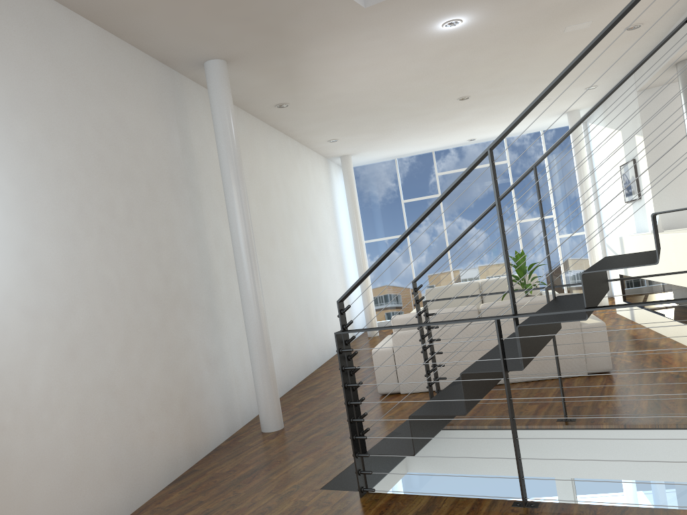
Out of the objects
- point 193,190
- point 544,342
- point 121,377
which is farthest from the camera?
point 193,190

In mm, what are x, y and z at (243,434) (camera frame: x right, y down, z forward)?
(-649, 1047, 3847)

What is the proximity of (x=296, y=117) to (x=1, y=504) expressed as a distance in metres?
4.18

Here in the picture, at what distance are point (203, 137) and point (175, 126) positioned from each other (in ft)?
1.30

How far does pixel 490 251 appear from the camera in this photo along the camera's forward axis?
27.8 ft

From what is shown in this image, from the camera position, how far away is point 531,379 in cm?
407

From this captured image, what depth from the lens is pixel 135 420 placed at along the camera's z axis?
2.88 meters

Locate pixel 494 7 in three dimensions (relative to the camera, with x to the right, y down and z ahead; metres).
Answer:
(0.93, -1.63, 3.64)

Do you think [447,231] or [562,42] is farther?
[447,231]

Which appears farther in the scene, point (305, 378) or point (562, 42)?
point (305, 378)

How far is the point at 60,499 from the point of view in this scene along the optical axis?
91.9 inches

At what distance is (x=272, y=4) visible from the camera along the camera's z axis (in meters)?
3.14

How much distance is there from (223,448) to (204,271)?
1.12 m

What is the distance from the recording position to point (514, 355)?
8.24 ft

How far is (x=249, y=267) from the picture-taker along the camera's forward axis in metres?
3.80

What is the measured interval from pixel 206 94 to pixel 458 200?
499 centimetres

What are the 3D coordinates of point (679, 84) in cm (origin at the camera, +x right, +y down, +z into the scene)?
(275, -154, 486)

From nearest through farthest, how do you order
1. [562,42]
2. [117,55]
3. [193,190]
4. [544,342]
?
[544,342], [117,55], [193,190], [562,42]

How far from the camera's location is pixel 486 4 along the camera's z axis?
3.58 meters

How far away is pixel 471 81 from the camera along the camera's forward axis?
5.20m

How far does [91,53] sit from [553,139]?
6727 mm

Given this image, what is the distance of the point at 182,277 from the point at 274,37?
1.55 meters

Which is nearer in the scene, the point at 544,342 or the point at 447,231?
the point at 544,342
